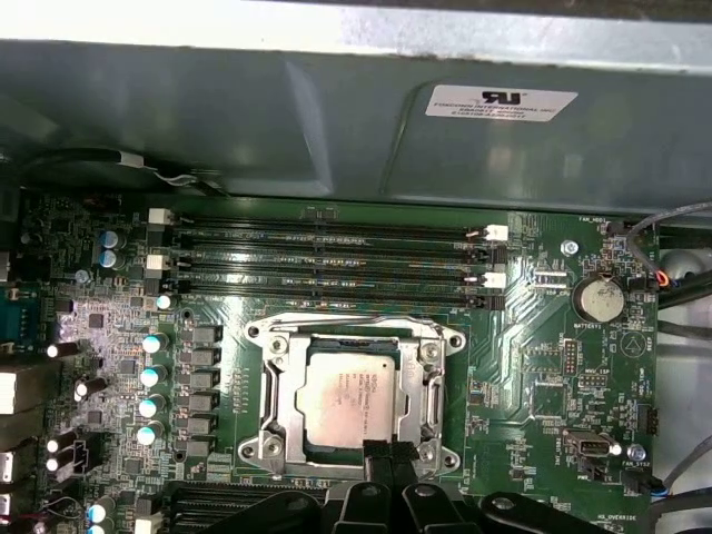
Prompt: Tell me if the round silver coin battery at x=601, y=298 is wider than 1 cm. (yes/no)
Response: Yes

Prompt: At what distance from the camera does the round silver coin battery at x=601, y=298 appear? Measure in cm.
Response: Estimated at 20.1 cm.

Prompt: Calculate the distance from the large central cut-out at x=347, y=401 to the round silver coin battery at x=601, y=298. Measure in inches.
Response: Approximately 4.9 in.

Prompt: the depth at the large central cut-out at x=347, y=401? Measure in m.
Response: Looks like 0.197 m.

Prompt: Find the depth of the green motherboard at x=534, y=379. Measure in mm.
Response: Depth: 206 mm.

